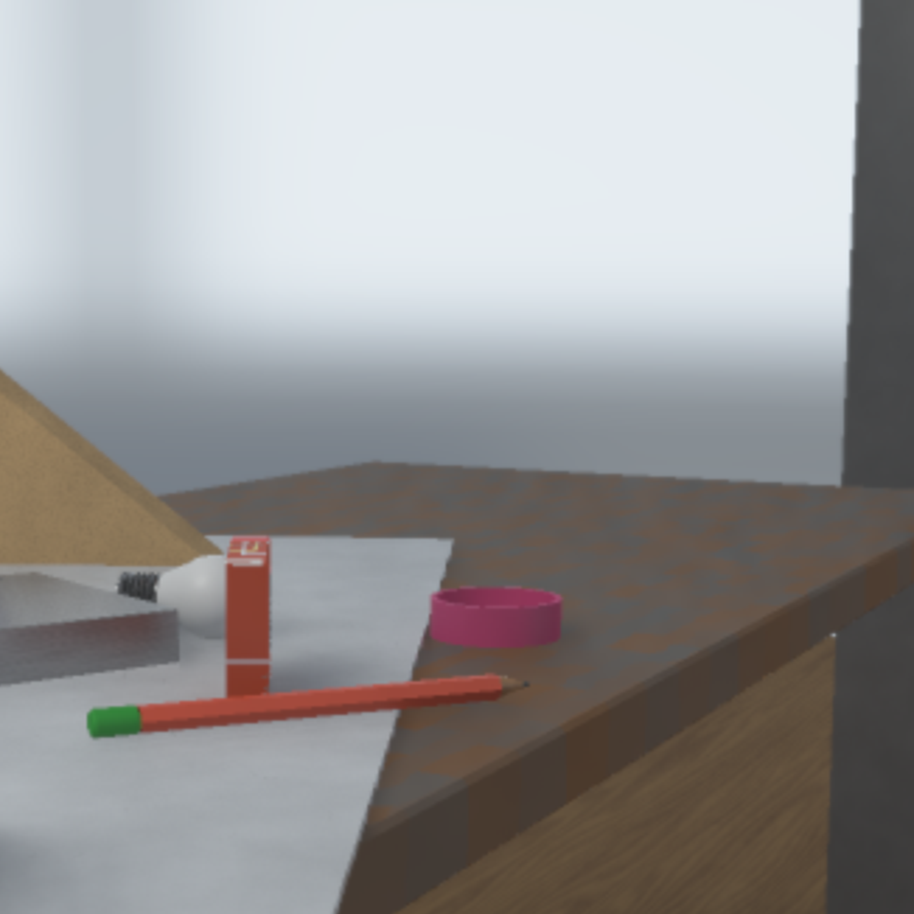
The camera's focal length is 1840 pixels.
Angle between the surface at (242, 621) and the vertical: 0 deg
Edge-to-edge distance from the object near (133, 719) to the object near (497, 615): 101 mm
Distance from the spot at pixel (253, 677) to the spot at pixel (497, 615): 151 mm
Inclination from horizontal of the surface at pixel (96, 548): 90 deg
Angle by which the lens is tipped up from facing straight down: 85 deg
